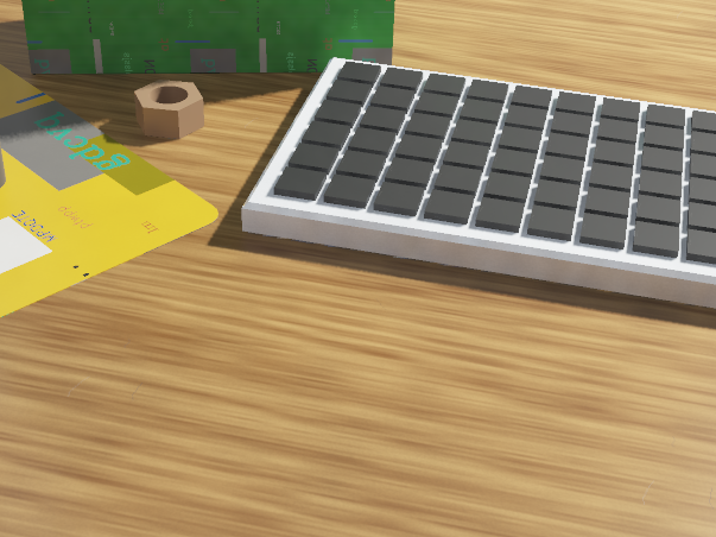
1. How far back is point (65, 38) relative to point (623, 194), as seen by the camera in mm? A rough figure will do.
90 mm.
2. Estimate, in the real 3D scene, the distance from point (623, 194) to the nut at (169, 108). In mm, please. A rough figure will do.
189 mm.
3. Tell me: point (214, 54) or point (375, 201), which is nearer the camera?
Point (375, 201).
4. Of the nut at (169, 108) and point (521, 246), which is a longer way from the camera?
The nut at (169, 108).
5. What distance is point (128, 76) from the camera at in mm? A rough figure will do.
566 mm.
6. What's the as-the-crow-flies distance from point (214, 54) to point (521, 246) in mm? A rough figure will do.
197 mm.
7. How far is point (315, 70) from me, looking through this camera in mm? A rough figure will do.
574 mm.
